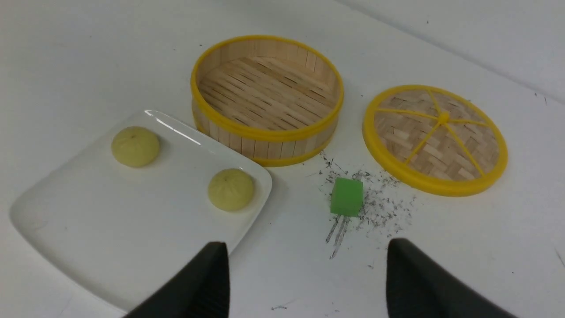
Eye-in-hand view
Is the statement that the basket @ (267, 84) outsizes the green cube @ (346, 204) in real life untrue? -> No.
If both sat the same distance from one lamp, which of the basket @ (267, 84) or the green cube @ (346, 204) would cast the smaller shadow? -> The green cube.
